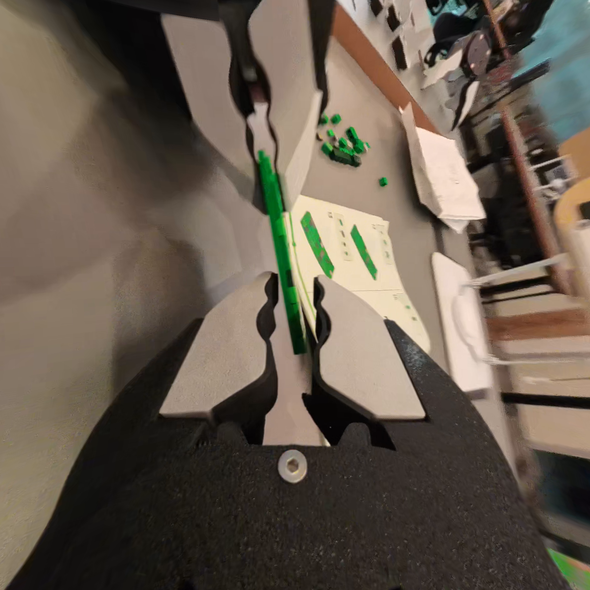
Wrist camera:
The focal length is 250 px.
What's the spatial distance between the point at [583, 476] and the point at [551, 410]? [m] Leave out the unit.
0.614
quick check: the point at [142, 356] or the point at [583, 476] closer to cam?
point at [142, 356]
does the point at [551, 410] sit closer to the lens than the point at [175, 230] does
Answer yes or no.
No.
